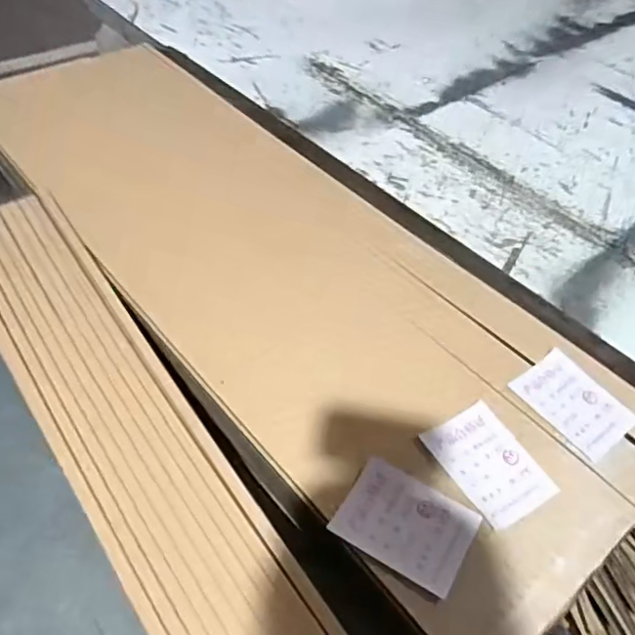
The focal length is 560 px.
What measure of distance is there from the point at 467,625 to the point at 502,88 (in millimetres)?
1034

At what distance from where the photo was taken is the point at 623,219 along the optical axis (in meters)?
0.862

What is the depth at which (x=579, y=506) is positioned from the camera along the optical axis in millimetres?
462

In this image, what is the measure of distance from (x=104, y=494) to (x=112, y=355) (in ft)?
0.504

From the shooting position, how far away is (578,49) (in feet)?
4.216

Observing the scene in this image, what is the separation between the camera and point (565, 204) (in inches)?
34.81

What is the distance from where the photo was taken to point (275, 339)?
595 mm

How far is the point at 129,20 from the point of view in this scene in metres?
1.312

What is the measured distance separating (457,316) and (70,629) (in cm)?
46.8

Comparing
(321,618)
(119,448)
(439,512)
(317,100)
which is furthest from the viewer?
(317,100)

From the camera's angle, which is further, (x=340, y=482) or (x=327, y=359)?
(x=327, y=359)

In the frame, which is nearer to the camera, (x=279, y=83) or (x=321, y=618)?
(x=321, y=618)

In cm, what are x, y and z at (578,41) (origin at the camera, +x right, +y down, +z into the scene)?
(61.0, -64.1, 131.5)

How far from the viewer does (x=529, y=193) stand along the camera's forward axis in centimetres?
90.4

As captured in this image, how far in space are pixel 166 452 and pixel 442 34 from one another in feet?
3.998

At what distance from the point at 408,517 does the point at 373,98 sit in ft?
2.870

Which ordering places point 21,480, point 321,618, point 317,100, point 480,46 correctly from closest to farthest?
point 321,618 → point 21,480 → point 317,100 → point 480,46

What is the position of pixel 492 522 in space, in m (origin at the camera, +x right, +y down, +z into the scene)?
(0.144, 0.168, 0.447)

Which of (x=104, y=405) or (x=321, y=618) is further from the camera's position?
(x=104, y=405)

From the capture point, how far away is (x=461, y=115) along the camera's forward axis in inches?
41.80

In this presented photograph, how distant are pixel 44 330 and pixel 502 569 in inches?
19.34

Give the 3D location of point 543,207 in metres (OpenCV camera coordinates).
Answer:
(0.357, -0.172, 0.880)

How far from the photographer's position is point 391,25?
1351mm
